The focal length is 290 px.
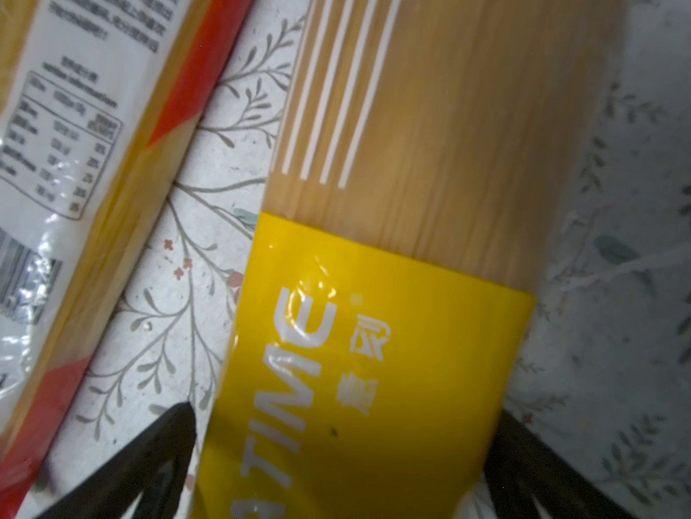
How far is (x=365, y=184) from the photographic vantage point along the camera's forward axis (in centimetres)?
7.2

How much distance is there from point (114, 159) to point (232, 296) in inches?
2.07

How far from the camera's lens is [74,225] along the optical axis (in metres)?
0.081

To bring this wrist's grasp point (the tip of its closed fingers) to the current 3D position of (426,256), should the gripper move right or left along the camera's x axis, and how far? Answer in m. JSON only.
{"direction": "right", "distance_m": 0.024}

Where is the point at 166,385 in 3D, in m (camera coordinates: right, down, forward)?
(-0.068, 0.044, 0.109)

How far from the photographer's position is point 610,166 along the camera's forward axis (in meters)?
0.092

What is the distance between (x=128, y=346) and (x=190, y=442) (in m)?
0.046

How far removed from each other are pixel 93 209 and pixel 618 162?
15.9cm

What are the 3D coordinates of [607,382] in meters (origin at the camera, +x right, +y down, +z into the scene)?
(0.083, 0.036, 0.096)

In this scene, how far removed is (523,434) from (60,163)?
0.146 m

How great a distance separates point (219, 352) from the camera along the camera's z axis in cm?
10.6

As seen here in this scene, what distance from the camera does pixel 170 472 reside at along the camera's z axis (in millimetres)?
79

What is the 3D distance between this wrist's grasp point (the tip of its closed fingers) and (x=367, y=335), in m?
0.043

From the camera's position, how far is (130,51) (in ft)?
0.251

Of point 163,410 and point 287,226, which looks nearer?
point 287,226

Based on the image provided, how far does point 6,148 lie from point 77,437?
0.103m

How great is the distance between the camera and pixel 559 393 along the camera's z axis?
0.319 feet

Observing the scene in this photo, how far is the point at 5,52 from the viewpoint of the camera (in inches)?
2.94

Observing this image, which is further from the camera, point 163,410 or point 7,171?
point 163,410

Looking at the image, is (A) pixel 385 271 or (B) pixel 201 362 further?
(B) pixel 201 362

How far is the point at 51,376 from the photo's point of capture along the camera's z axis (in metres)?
0.093

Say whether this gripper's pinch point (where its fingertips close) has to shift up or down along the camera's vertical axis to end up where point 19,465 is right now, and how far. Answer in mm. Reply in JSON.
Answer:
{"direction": "down", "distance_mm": 20}

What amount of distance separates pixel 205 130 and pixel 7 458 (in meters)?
0.121

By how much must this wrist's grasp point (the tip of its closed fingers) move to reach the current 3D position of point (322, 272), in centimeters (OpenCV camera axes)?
(-0.1, -4.5, -2.6)

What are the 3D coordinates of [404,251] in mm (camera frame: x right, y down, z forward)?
(14, -2, 71)
